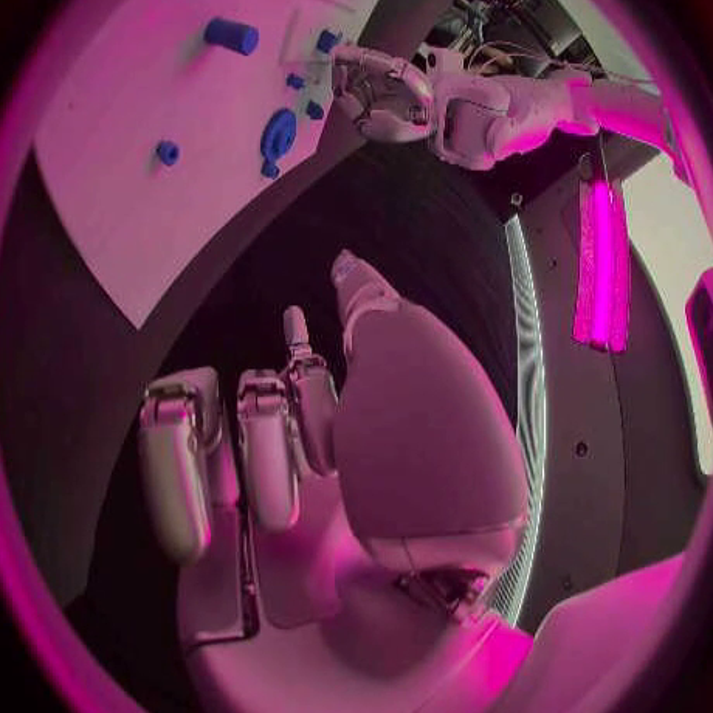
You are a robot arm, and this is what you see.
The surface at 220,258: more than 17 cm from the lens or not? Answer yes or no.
yes
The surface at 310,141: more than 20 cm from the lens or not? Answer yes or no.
yes
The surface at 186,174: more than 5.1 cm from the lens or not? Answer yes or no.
yes
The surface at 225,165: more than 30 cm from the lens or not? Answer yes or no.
no
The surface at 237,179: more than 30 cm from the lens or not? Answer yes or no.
no
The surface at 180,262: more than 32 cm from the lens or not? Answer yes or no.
no
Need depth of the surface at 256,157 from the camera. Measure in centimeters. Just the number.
20.1
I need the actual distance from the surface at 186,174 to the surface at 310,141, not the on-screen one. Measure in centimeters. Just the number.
26.0
